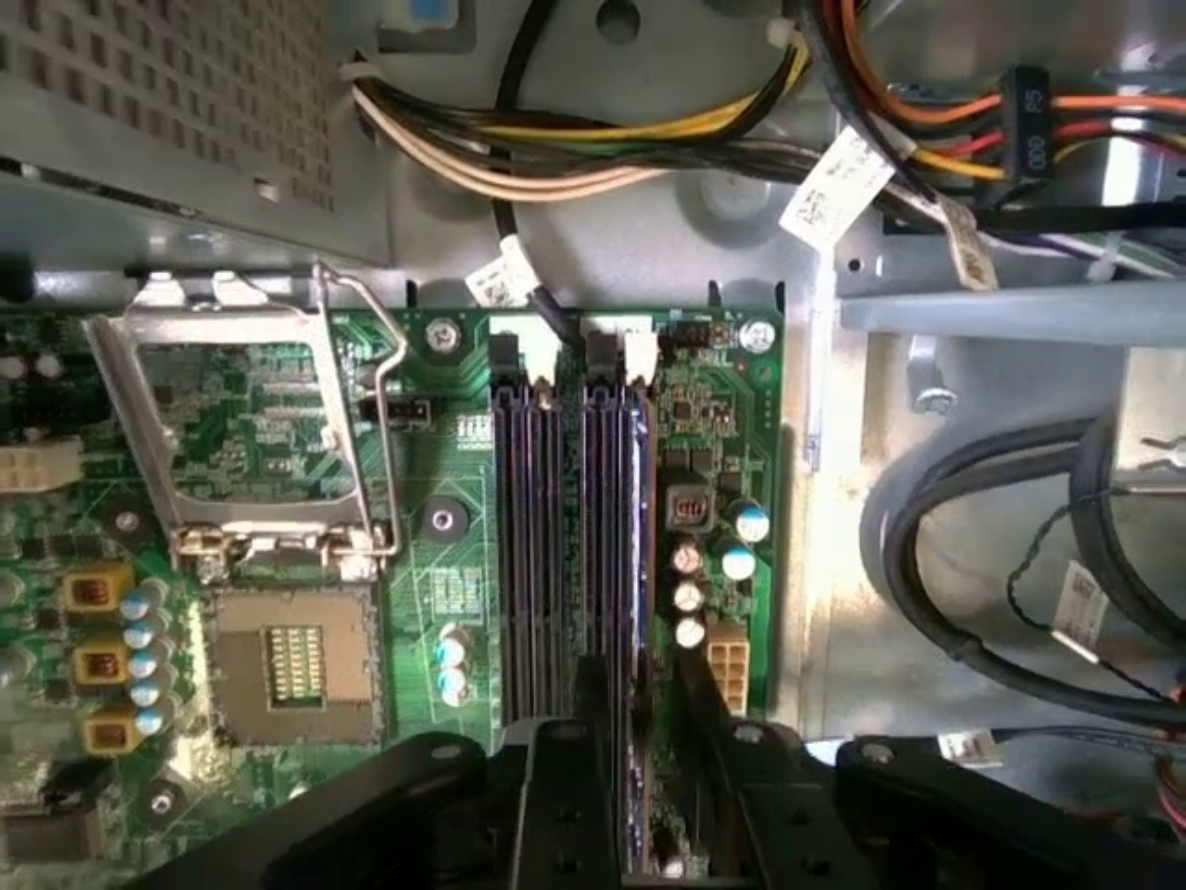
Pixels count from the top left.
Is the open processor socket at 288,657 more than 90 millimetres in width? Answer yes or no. no
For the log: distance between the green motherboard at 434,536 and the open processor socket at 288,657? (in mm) 48 millimetres
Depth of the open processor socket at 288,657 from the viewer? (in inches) 7.1 inches
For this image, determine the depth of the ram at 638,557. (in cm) 16.3 centimetres
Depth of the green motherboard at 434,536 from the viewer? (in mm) 175 millimetres
